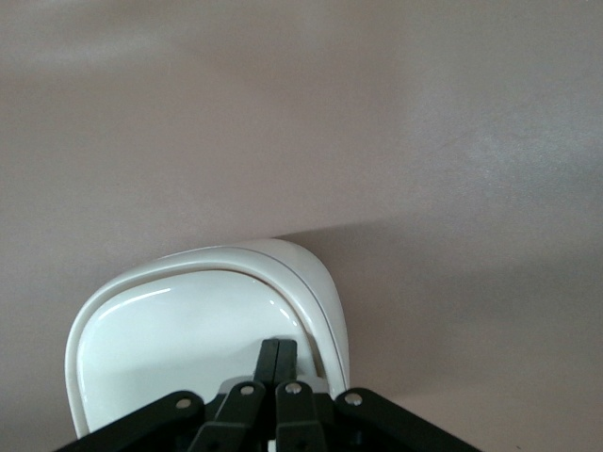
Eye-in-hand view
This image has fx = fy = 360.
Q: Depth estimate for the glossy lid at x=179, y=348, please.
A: Estimated at 15.9 cm.
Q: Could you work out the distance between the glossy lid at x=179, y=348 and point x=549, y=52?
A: The distance is about 30.6 cm.
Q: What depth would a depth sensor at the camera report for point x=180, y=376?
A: The camera is 16.0 cm from point x=180, y=376.
